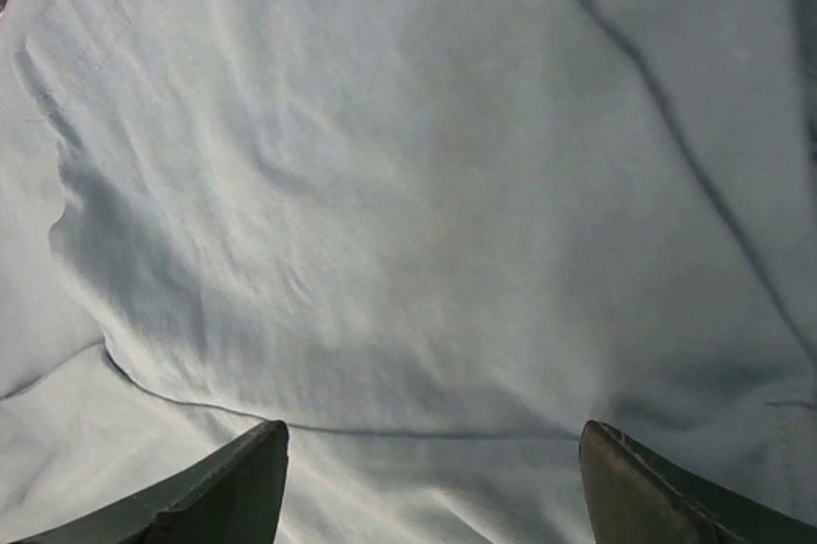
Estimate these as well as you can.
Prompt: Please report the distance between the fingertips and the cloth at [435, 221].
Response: roughly 2.1 inches

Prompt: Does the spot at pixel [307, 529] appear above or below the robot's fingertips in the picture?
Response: below

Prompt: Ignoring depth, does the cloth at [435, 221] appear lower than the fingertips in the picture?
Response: no

